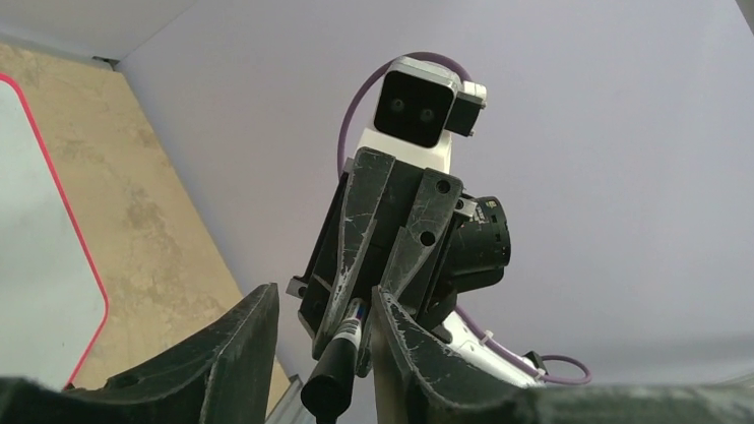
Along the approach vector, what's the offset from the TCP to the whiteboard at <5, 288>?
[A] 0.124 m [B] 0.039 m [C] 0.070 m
A
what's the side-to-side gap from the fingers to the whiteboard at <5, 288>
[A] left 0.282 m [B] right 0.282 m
A
